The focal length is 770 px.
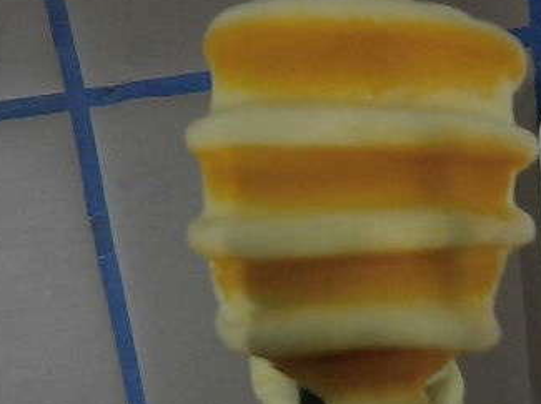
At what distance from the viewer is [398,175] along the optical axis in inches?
4.97

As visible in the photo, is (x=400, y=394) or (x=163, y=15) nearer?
(x=400, y=394)

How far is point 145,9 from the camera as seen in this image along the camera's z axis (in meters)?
0.38

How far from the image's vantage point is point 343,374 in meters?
0.13

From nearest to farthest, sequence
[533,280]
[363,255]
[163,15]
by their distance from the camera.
[363,255] → [163,15] → [533,280]

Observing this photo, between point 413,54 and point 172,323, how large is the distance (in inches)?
12.71

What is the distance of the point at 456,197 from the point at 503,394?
339 mm

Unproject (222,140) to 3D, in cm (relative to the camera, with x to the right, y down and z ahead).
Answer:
(-0.8, -1.0, 13.0)

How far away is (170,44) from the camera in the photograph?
38.7 centimetres

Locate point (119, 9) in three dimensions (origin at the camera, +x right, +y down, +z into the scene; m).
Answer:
(-0.076, -0.097, 0.383)

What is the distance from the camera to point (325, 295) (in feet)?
0.42

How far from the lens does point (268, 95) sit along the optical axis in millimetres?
132

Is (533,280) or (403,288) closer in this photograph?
(403,288)

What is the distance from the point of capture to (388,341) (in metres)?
0.13

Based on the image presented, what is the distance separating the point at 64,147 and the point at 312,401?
290 mm

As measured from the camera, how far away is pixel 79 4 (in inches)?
15.08

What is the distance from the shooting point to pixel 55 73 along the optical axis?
39.3cm

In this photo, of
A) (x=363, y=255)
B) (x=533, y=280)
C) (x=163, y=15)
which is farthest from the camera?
(x=533, y=280)

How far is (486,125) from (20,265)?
0.34 m

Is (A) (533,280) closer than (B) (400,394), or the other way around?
(B) (400,394)

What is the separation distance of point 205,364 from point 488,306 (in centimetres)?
31.6

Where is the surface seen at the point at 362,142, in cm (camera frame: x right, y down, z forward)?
(1.5, -1.0, 12.4)
